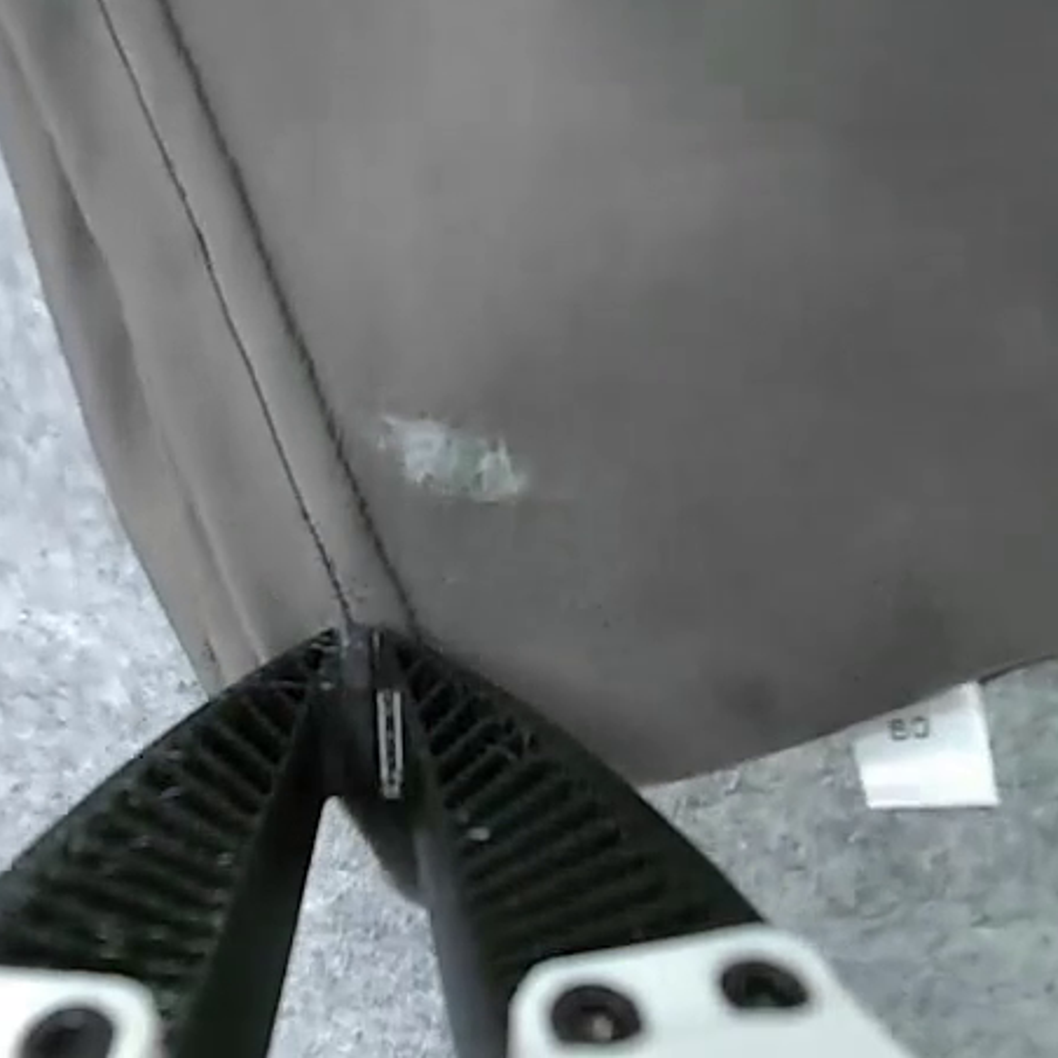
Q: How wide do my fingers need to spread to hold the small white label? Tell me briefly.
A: The width across the small white label works out to 18 mm.
